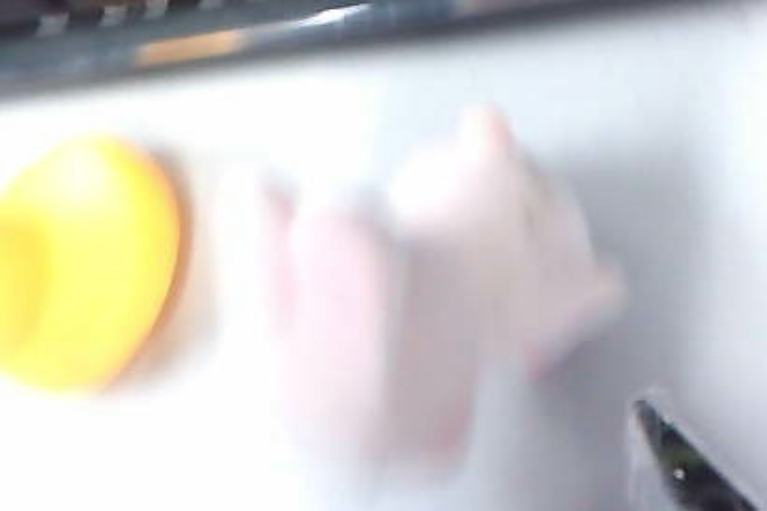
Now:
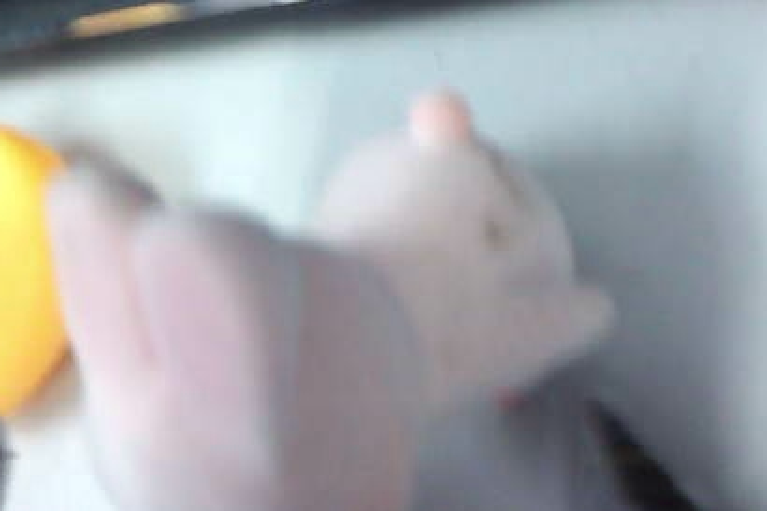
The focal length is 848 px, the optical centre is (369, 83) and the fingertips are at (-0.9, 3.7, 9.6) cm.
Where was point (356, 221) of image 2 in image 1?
[421, 211]
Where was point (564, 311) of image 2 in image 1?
[588, 287]
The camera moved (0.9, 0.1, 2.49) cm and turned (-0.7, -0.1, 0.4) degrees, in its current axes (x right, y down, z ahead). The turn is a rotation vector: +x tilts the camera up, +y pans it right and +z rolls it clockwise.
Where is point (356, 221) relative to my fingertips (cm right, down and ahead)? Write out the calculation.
In image 1: (421, 211)
Lens distortion: small
Without the rotation = (421, 211) rotated by (0.7, 0.1, -0.4) degrees = (423, 200)
Shift in x = 423 - 356 = 67 px
Pixels from centre = 423 - 369 = 54 px
Depth = (focal length * move right - pixels from centre * move ahead) / shift = (848 * 0.9 - 54 * 2.49) / 67 = (763.2 - 134.46) / 67 = 628.74 / 67 = 9.4 cm
Right of the camera = (x - centre x) * depth / focal length = (356 - 369) * 9.4 / 848 = -0.1 cm
Down from the camera = (y - centre y) * depth / focal length = (221 - 83) * 9.4 / 848 = 1.5 cm
Offset = (right, down, depth) - fingertips = (-0.1, 1.5, 9.4) - (-0.9, 3.7, 9.6) = (0.8, -2.2, -0.2) cm
Would closing now pinch that exact spot? no
